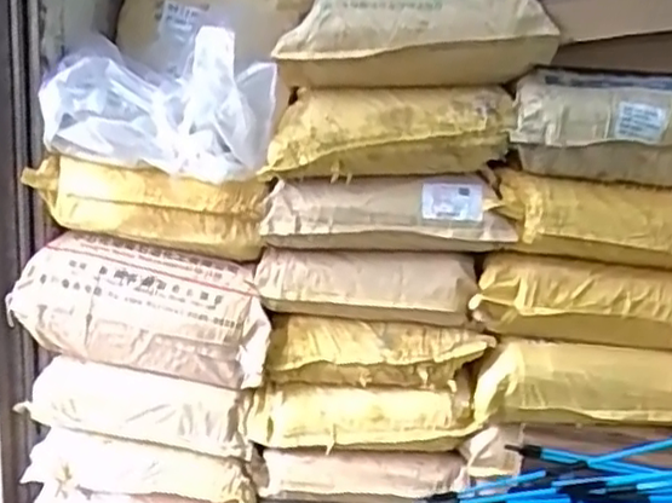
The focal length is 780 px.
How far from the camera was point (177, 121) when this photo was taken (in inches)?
52.24

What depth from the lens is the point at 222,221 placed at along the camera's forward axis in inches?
51.40

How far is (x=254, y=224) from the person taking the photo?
133.8 centimetres

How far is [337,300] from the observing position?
4.505 ft

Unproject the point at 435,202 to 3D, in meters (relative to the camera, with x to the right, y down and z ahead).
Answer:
(0.168, -0.083, 1.312)

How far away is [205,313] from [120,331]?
15.6 cm

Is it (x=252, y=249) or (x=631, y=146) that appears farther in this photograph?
(x=252, y=249)

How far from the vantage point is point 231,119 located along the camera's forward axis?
4.181 ft

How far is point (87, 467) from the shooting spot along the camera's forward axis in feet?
4.79

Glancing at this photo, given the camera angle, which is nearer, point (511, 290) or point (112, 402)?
point (511, 290)

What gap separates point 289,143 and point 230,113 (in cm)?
10.7

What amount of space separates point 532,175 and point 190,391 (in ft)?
2.36

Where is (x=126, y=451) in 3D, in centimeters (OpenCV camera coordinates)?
(-38.8, 37.1, 145.5)

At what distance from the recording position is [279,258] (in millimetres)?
1369

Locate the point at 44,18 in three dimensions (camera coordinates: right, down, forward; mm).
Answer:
(-477, -381, 1289)

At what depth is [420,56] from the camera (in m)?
1.24

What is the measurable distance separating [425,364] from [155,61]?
2.510ft

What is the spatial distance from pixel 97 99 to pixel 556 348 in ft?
2.94

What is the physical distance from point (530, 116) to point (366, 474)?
2.299 feet

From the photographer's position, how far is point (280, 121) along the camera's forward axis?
1.35 metres

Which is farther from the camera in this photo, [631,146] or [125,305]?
[125,305]
